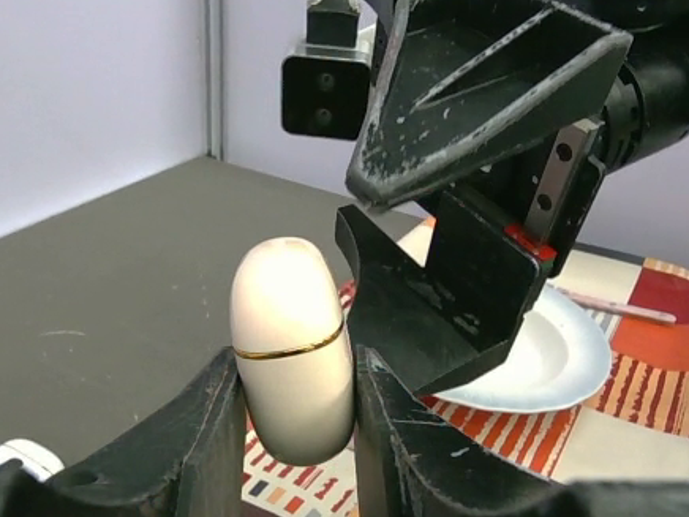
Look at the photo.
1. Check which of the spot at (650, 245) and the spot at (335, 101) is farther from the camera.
spot at (650, 245)
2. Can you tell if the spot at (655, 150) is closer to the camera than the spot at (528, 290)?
no
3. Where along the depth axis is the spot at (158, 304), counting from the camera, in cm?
58.5
